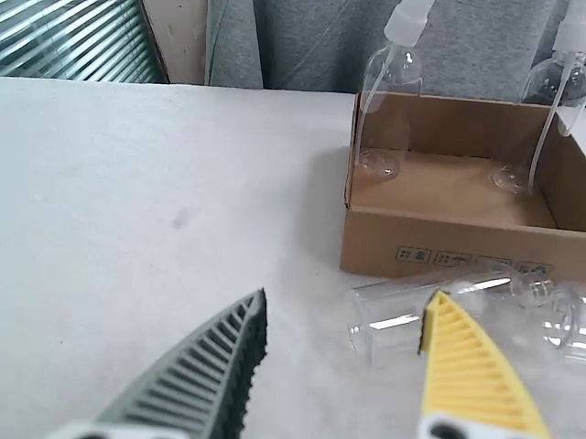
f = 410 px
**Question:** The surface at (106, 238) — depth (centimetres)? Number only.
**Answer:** 32.1

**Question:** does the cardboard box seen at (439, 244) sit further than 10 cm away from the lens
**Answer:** yes

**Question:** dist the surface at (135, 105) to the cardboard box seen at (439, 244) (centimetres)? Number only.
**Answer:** 37.1

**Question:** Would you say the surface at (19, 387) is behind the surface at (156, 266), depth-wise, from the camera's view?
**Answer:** no

